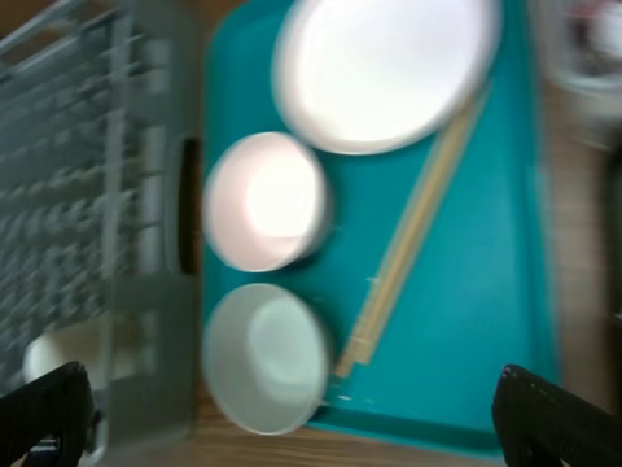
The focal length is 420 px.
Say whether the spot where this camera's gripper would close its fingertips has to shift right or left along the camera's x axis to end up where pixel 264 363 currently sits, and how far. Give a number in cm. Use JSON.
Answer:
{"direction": "left", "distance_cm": 3.8}

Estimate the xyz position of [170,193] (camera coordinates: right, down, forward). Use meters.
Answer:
(-0.147, -0.041, 0.431)

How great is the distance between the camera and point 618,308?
0.880 feet

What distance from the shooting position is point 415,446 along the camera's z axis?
32.3 centimetres

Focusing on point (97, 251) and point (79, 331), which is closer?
point (79, 331)

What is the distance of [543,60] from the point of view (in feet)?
0.991

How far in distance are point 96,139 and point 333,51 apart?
0.336m

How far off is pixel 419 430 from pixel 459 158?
0.674 feet

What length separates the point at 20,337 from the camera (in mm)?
579

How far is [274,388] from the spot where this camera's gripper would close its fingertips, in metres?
0.308

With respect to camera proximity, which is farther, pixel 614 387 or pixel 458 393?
pixel 458 393

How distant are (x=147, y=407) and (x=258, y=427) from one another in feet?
0.401

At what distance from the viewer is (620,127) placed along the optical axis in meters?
0.260

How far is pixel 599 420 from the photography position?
0.069 meters

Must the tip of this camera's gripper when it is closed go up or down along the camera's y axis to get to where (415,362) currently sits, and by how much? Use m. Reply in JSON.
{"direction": "down", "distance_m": 0.065}

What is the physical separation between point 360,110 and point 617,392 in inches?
10.60

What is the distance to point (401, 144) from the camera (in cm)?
34.0

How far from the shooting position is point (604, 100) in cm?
24.8

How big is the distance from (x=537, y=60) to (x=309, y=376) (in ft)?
0.994

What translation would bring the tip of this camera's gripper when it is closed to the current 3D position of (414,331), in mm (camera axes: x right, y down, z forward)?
(84, 41, 235)

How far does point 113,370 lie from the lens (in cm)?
36.5

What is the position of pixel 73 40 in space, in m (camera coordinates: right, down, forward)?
(-0.310, -0.251, 0.528)

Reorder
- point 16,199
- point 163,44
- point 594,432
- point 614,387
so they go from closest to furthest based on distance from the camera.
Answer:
point 594,432 < point 614,387 < point 163,44 < point 16,199

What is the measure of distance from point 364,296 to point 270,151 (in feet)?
0.502

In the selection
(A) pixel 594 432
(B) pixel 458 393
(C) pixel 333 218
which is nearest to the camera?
(A) pixel 594 432

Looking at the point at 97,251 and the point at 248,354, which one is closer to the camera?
the point at 248,354

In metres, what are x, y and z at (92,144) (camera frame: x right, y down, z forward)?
(-0.286, -0.116, 0.536)
